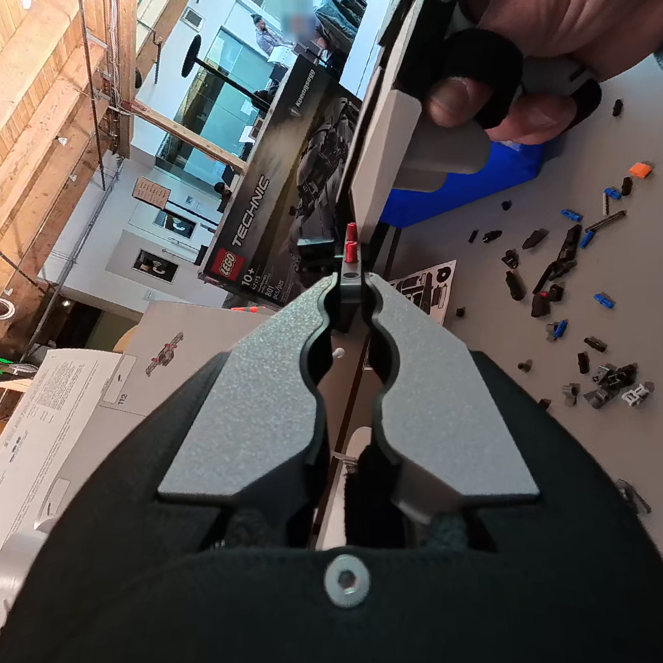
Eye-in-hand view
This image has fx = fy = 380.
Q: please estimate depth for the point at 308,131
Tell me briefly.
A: It's roughly 606 millimetres from the lens.
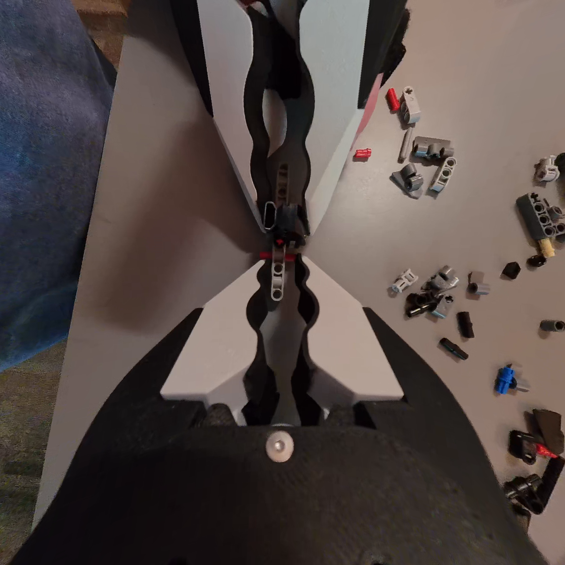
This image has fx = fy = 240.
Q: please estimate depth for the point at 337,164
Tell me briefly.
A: It's roughly 113 millimetres from the lens.
